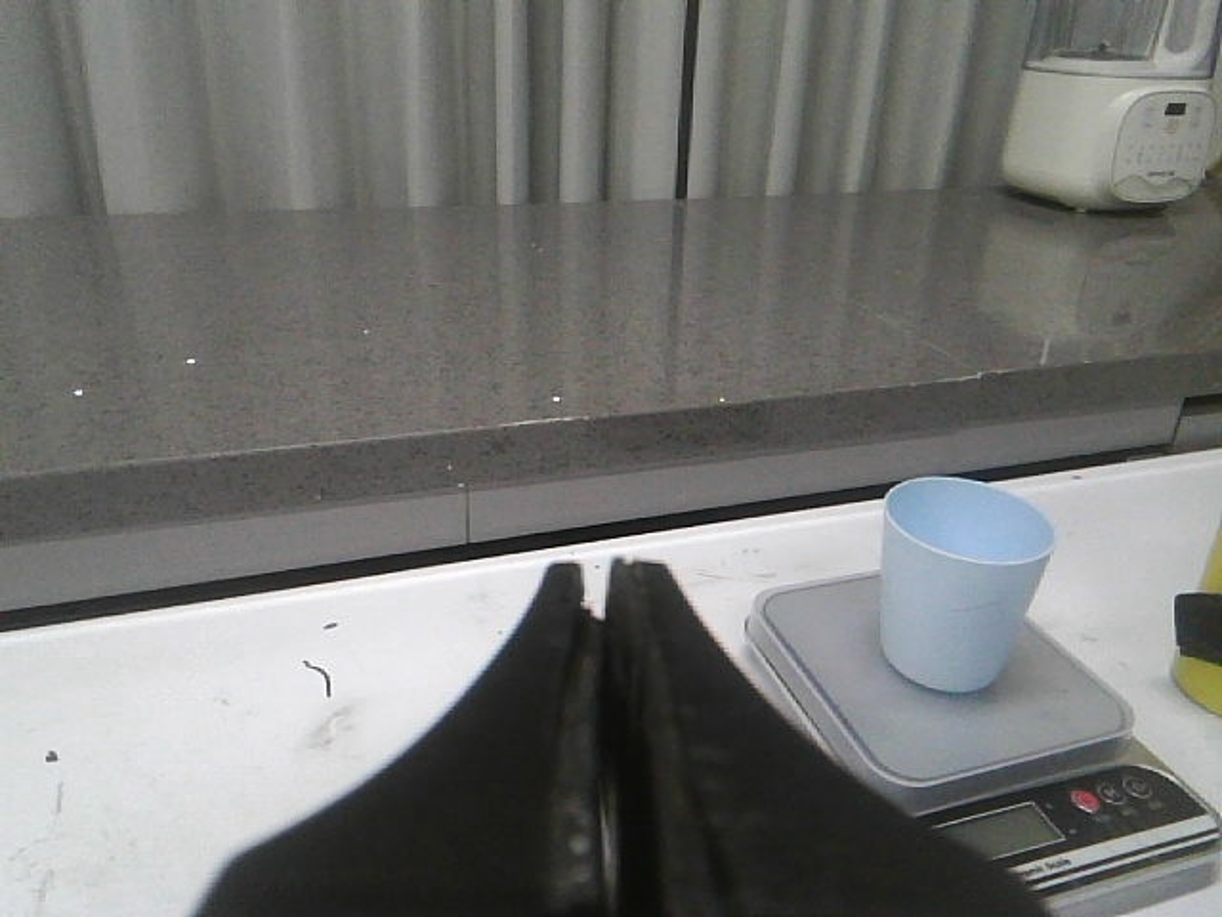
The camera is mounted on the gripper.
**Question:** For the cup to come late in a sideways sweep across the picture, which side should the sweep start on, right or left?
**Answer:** left

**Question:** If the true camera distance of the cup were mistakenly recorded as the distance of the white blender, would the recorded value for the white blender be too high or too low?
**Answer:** too low

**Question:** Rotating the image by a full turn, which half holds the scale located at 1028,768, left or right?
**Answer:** right

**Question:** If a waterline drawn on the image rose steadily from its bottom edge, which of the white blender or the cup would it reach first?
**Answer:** the cup

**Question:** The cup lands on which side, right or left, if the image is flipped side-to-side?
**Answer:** left

